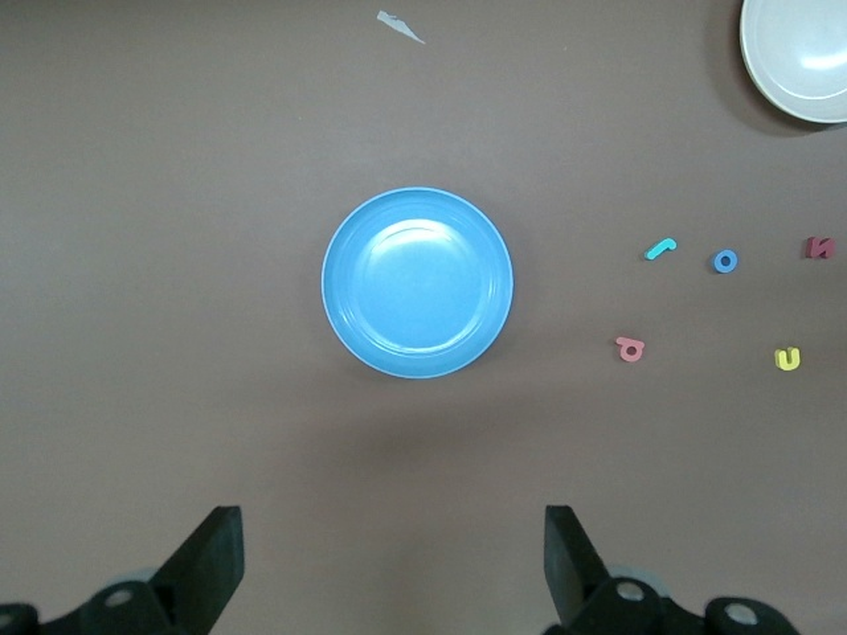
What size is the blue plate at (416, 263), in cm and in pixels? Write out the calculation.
Real size ≈ 19.7 cm
Edge pixels: (322, 283), (512, 283)
Size in the image = 512 - 322 = 190 px
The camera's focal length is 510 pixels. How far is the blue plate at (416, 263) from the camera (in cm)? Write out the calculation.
Depth = focal length * real size / size in the image = 510 * 19.7 / 190 = 52.9 cm
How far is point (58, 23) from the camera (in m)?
0.506
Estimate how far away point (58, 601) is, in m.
0.597
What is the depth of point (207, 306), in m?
0.550
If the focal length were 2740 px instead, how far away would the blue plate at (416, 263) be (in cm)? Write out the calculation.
Depth = focal length * real size / size in the image = 2740 * 19.7 / 190 = 284.1 cm
